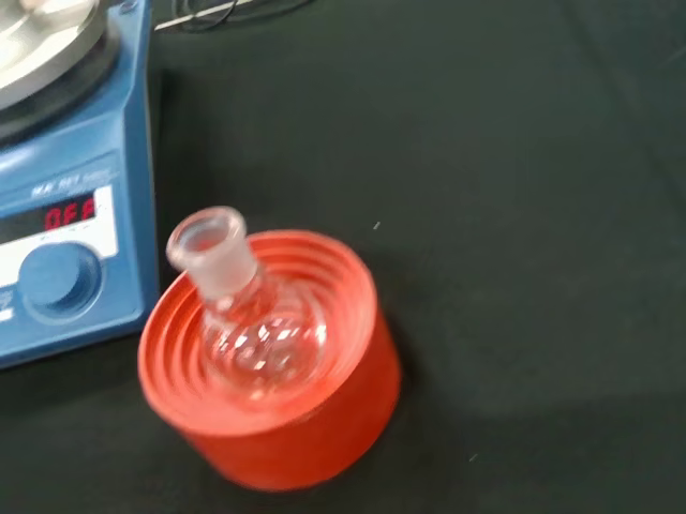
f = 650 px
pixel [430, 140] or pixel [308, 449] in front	pixel [308, 449]
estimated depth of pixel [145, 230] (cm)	32.7
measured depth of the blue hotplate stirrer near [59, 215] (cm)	32.9
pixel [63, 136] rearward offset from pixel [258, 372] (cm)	10.1
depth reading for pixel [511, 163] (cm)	34.5
